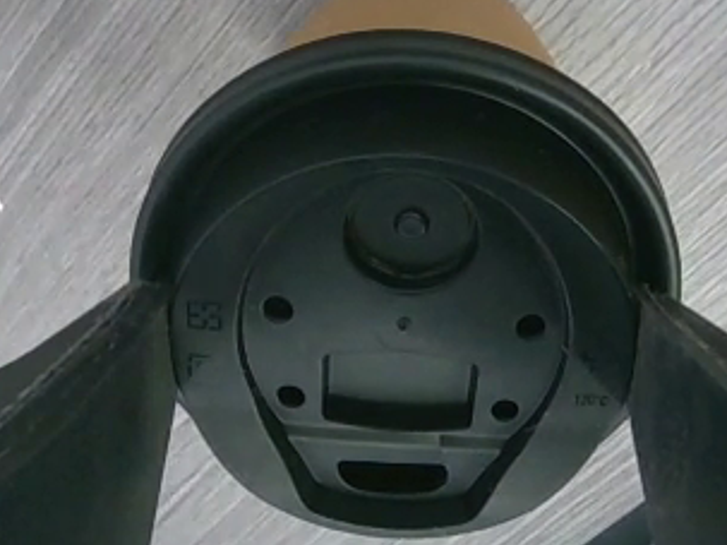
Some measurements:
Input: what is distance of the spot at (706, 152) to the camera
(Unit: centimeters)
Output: 23.8 centimeters
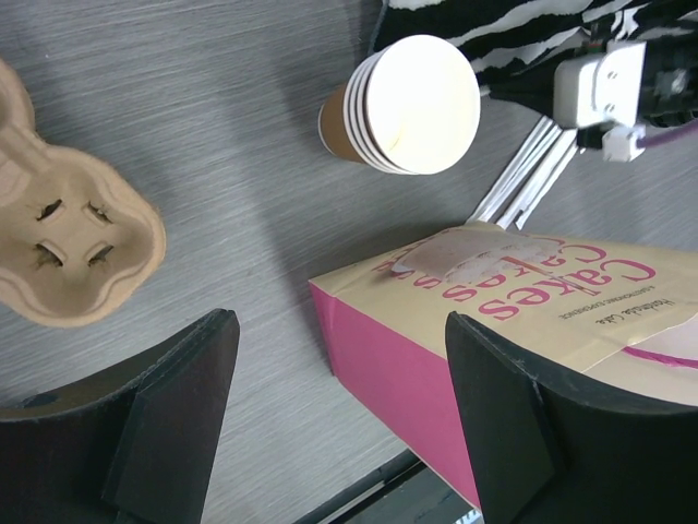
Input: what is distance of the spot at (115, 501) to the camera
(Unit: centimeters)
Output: 7.0 centimeters
